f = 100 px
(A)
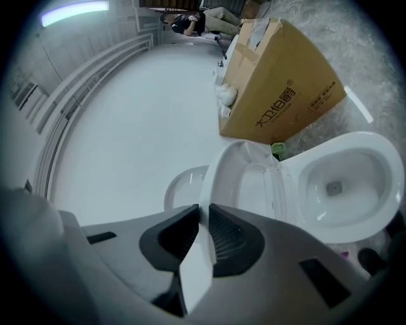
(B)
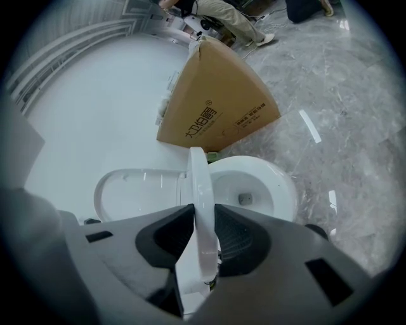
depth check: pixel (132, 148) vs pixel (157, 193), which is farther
Pixel (132, 148)
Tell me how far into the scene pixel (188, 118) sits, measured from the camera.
0.577 metres
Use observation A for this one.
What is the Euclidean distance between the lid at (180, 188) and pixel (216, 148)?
0.451 metres
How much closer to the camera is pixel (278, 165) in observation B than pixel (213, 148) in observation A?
0.275 metres
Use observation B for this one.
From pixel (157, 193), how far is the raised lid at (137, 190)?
0.121 metres
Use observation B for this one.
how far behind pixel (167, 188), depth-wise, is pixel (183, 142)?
0.333 metres
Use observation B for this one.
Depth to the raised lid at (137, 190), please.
0.485 metres
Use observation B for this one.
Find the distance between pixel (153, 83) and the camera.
0.980 metres
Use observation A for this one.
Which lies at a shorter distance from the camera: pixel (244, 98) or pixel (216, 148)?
Pixel (244, 98)
